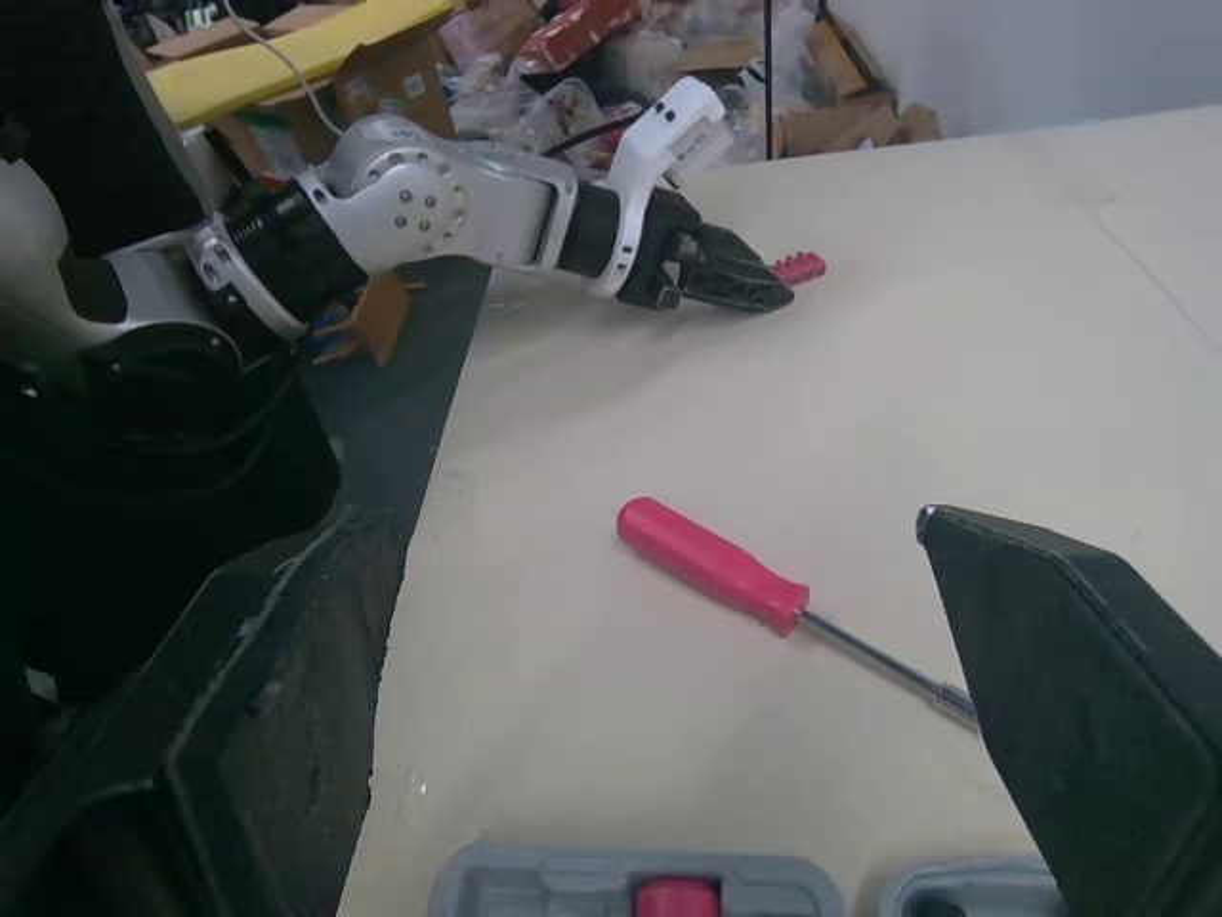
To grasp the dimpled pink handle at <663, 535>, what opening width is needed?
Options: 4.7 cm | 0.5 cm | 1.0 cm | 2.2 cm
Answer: 2.2 cm
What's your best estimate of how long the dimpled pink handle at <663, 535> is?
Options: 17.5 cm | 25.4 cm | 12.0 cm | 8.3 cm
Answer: 8.3 cm
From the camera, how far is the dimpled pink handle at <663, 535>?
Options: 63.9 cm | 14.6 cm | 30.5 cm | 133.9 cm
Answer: 30.5 cm
